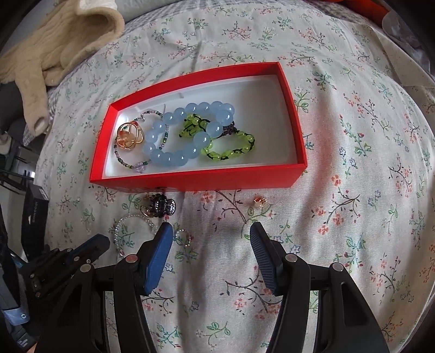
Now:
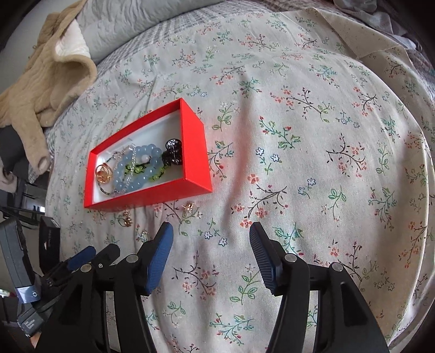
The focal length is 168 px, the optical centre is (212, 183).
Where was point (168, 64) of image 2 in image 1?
[218, 32]
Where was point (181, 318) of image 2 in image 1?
[223, 339]
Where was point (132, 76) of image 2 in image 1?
[170, 36]
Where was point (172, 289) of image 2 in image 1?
[217, 307]
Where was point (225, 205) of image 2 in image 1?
[303, 206]
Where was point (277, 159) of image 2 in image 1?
[354, 164]
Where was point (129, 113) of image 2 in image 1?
[164, 72]
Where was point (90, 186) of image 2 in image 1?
[102, 153]
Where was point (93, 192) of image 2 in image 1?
[105, 161]
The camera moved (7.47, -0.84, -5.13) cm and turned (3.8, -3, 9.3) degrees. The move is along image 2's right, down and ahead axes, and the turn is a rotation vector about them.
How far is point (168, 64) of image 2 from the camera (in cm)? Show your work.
In image 1: (218, 32)
Lens distortion: too large to triangulate
Estimated depth ≈ 29.8 cm
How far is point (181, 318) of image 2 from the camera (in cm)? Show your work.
In image 1: (223, 339)
Lens distortion: too large to triangulate
Estimated depth ≈ 14.4 cm
